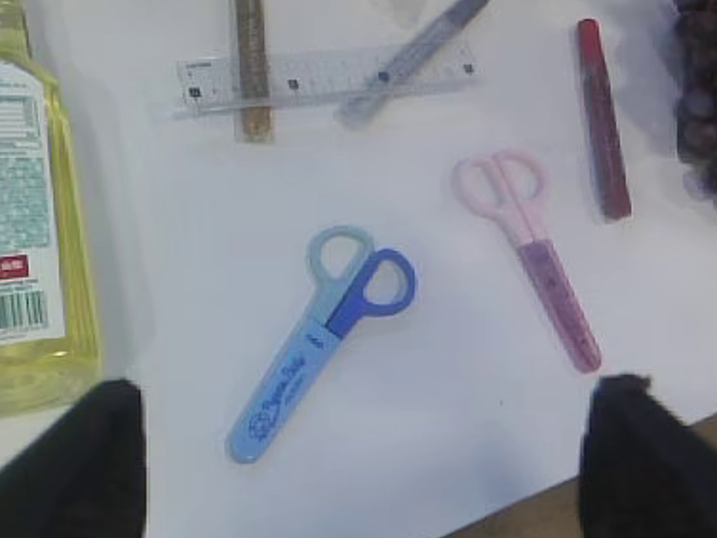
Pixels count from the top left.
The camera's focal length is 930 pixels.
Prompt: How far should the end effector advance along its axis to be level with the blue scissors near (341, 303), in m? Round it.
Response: Roughly 0.28 m.

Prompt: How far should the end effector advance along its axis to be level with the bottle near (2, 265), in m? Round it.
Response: Roughly 0.20 m.

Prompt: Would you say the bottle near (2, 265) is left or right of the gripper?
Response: Pretty sure it's left.

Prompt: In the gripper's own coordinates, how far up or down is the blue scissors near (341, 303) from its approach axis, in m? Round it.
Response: Shift 0.12 m down.

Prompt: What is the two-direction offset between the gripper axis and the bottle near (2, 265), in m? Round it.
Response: Go 0.13 m left and 0.07 m down.

